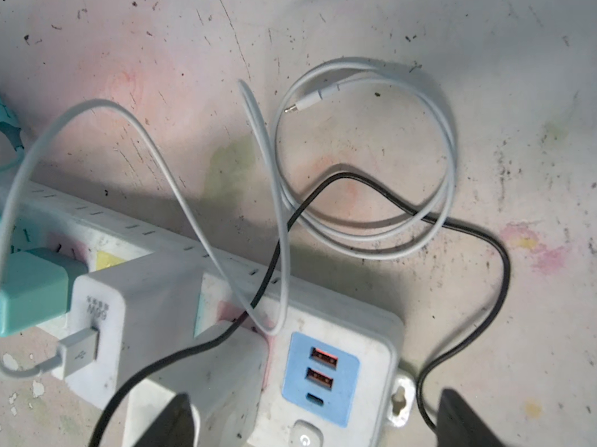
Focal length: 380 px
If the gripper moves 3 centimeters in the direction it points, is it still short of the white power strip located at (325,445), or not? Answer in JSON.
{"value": true}
